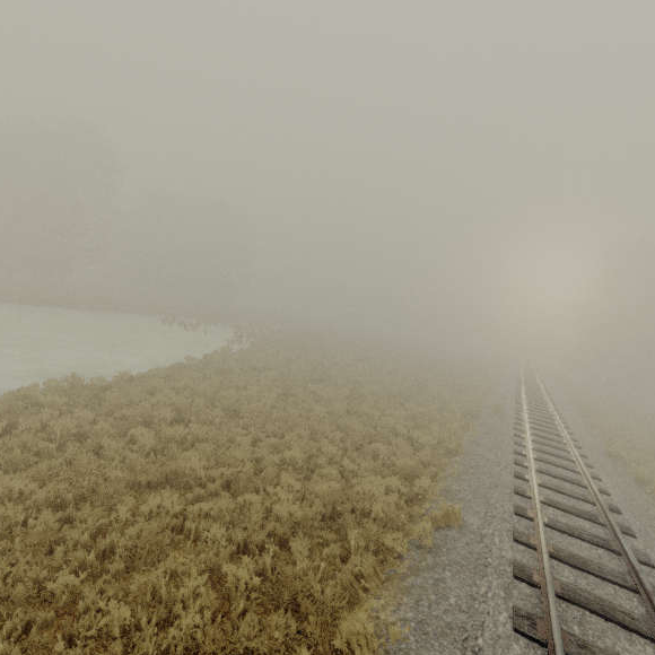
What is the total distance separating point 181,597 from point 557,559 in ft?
21.4

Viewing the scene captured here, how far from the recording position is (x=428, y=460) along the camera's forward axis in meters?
11.5

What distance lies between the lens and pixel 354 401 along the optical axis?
1660 centimetres

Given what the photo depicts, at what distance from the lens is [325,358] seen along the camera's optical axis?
27.5 m

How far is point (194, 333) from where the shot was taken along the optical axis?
3208 centimetres

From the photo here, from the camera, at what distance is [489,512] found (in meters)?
8.29

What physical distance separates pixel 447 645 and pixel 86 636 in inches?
176

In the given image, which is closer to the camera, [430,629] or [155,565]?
[430,629]

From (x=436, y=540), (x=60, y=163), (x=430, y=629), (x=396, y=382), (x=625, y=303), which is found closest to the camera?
(x=430, y=629)

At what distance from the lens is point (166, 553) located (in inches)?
234

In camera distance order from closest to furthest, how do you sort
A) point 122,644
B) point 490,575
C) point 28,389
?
point 122,644, point 490,575, point 28,389

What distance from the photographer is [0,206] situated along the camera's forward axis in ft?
111

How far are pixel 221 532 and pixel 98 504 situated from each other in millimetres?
2262

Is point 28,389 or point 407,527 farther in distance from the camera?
point 28,389

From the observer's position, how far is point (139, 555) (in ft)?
18.2

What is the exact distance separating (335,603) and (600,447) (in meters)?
16.3

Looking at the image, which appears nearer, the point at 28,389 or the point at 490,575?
the point at 490,575

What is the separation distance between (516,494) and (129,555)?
8716 millimetres
